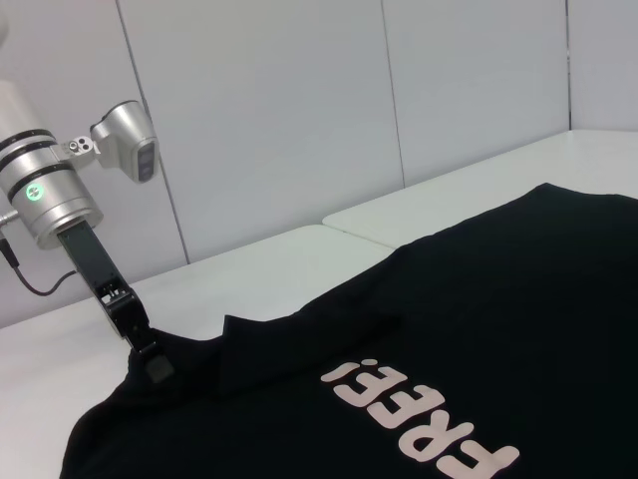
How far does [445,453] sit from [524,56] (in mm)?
862

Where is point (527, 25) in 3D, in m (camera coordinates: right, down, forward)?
(0.349, -0.371, 1.047)

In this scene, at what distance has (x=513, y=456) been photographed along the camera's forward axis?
1.205 feet

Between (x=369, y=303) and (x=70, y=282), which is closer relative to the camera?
(x=369, y=303)

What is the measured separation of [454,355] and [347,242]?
33.1 cm

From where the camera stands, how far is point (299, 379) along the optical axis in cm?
49.2

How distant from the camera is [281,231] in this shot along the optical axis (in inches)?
35.53

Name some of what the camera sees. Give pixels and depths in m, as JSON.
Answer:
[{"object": "cloth", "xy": [518, 319], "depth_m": 0.522}, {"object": "pale wall", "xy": [300, 120], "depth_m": 0.879}]

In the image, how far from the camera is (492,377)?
1.472 ft

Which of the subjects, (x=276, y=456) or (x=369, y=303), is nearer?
(x=276, y=456)

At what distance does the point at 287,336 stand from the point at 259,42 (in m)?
0.452

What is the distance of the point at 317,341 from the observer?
0.539m

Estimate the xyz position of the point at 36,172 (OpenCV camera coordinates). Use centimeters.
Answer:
(-24.3, -5.8, 51.5)

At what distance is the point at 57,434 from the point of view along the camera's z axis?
0.488m

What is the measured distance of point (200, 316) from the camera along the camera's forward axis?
65.8 centimetres

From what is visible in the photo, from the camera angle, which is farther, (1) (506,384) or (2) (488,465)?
(1) (506,384)

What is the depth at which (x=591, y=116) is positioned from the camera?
3.624 ft

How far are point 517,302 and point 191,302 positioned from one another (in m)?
0.360
